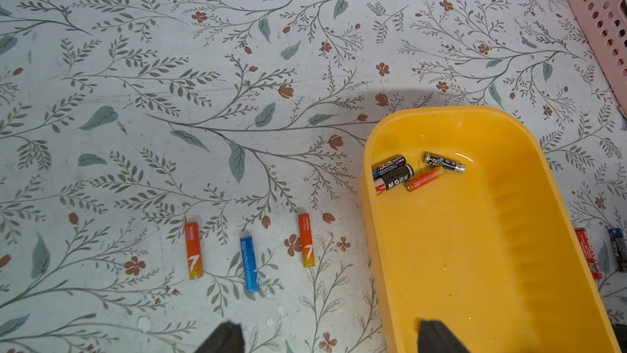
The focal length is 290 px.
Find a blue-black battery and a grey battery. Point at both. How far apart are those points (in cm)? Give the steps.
Blue-black battery: at (248, 252), depth ≈ 23.8 cm
Grey battery: at (433, 160), depth ≈ 29.3 cm
Gap in the image plane ≈ 18.5 cm
Depth gap = 29.3 − 23.8 = 5.5 cm
Total distance = √(gap in the image plane² + depth gap²) = √(18.5² + 5.5²) = 19.3 cm
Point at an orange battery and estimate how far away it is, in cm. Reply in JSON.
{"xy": [191, 230], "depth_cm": 23.6}
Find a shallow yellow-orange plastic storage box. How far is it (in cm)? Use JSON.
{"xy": [476, 254], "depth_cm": 27.4}
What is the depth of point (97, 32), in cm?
28.9
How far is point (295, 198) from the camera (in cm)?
26.9
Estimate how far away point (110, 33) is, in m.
0.291
